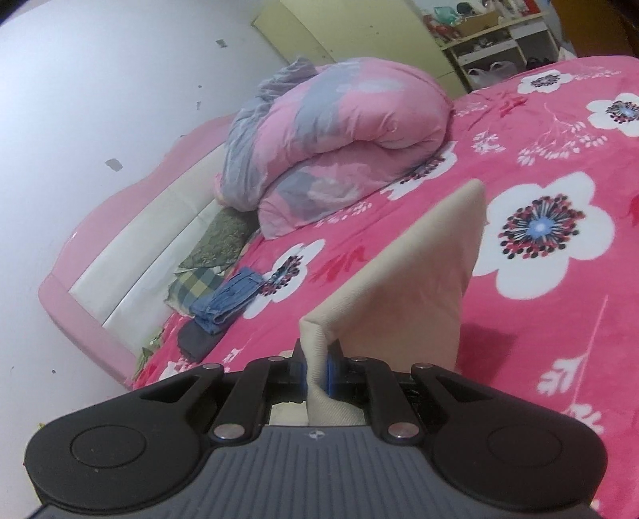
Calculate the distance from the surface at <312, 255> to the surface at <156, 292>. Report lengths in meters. 0.718 meters or so.
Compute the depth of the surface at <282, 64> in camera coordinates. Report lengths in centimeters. Close to 186.5 centimeters.
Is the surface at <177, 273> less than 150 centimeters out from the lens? yes
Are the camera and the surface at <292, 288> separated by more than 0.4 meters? yes
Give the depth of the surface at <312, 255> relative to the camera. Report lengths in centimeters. Estimated at 73.7 centimeters.
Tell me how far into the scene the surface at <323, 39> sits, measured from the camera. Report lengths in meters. It's 1.607 meters away.
